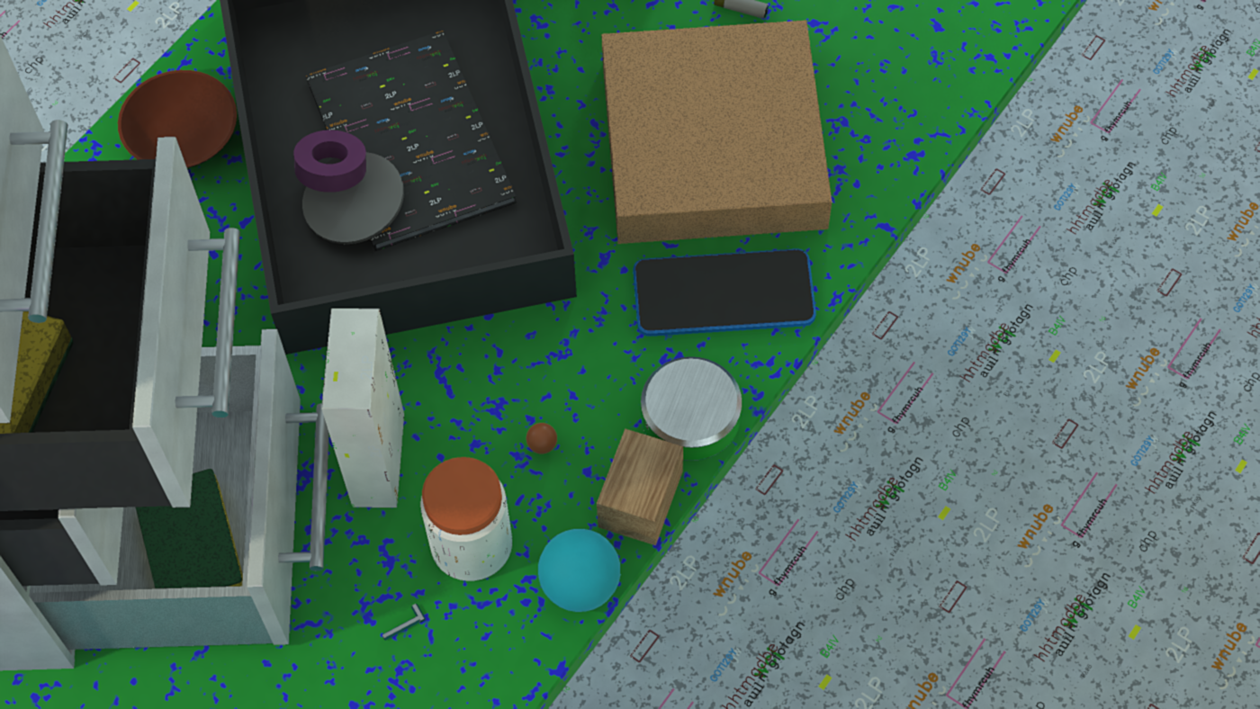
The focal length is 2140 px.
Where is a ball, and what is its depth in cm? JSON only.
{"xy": [541, 438], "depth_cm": 179.2}
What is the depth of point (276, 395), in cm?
170.5
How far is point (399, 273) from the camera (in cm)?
189.3
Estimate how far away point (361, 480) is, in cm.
174.3
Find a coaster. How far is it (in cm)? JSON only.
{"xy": [356, 204], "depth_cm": 190.5}
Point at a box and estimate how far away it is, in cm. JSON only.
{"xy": [364, 407], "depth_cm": 162.5}
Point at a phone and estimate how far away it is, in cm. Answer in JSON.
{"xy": [724, 292], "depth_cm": 187.4}
